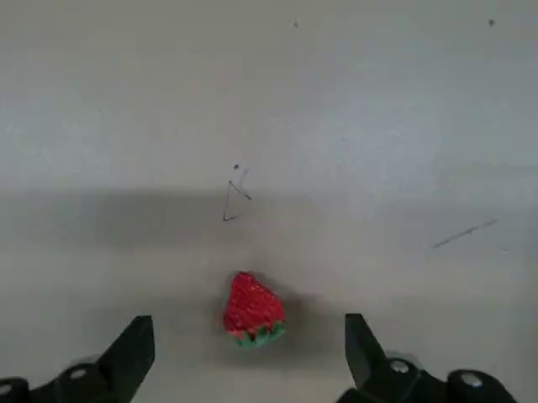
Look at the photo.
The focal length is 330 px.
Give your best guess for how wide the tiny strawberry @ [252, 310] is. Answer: 0.033 m
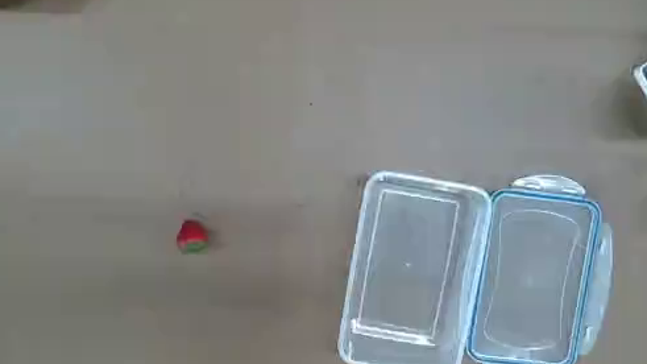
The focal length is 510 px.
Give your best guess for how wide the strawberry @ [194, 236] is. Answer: 0.035 m
